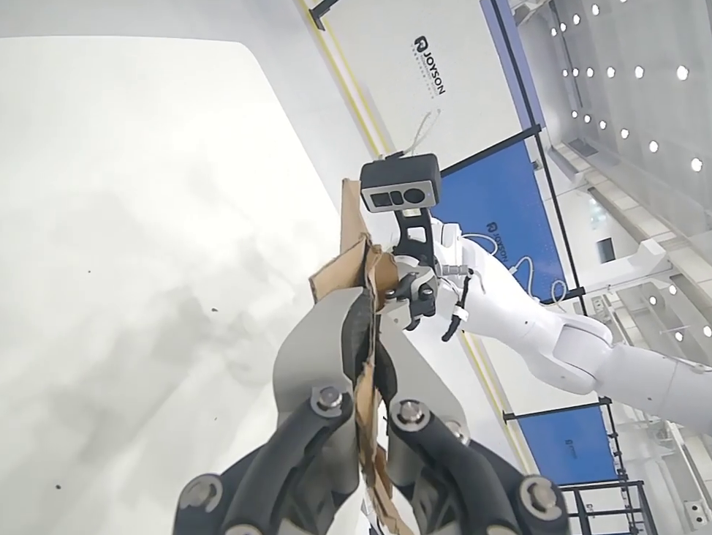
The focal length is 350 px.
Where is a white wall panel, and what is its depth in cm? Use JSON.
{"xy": [396, 14], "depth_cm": 226.5}
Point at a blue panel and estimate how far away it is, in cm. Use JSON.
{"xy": [513, 197], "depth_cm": 274.2}
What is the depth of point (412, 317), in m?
0.295
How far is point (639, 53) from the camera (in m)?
4.545
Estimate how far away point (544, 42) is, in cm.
557.9
